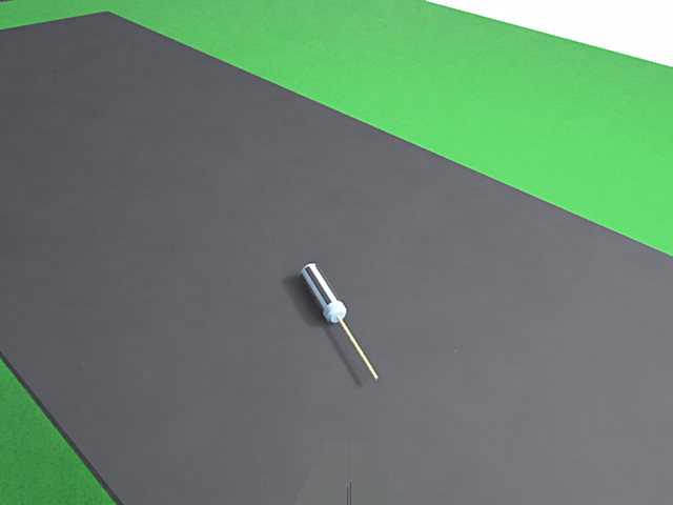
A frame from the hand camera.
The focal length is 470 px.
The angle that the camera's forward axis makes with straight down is 49 degrees.
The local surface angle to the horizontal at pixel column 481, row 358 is 0 degrees.
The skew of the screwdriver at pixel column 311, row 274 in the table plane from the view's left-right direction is 64 degrees.
